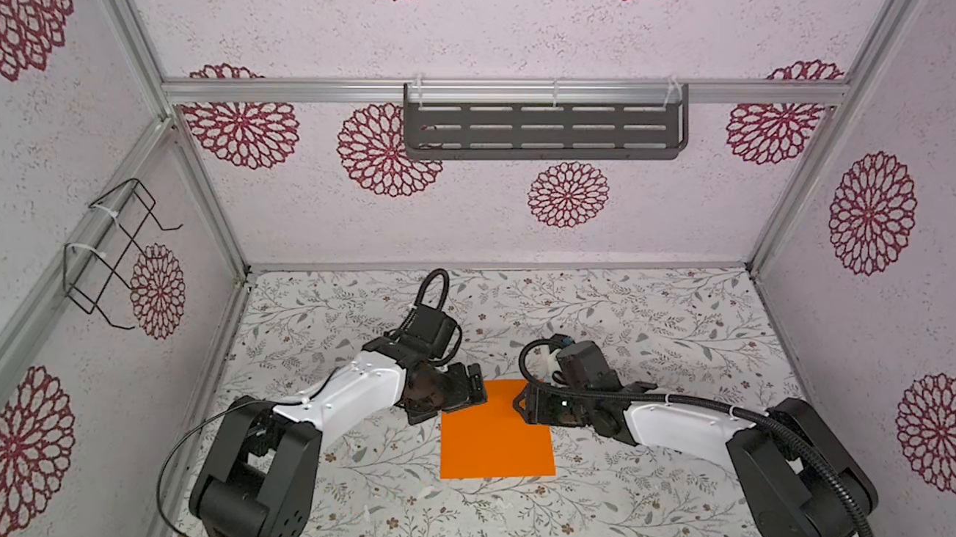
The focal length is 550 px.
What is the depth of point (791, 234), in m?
1.173
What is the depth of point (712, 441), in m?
0.563
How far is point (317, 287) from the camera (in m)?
1.205
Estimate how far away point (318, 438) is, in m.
0.495
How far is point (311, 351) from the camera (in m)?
1.098
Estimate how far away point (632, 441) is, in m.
0.691
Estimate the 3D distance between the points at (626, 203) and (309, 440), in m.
0.903
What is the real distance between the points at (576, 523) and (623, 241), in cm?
65.0
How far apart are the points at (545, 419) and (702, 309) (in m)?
0.523
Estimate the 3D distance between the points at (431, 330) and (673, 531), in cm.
50.7
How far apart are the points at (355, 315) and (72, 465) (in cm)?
54.2
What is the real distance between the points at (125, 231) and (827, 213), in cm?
122.4
